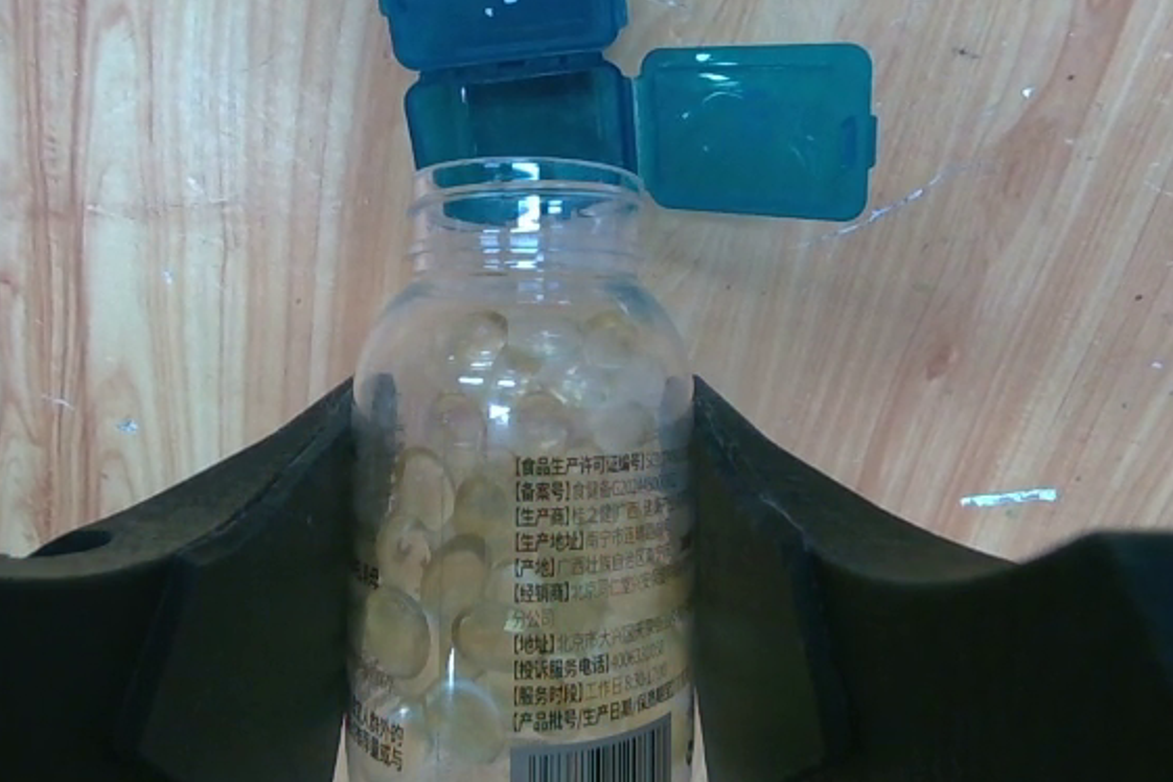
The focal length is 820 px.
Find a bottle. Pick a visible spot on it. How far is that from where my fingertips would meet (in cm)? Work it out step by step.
Where the fingertips would meet: pixel (529, 395), depth ≈ 14.9 cm
Bottle: pixel (521, 584), depth ≈ 9.8 cm
Forward = object depth - fingertip depth = 9.8 - 14.9 = -5.1 cm
Right of the fingertips ≈ 0.1 cm
Down from the fingertips ≈ 1.6 cm
Total distance = √(forward² + right² + down²) = √((-5.1)² + 0.1² + 1.6²) = 5.3 cm
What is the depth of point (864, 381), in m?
0.193
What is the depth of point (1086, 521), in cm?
21.4
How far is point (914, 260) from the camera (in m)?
0.183
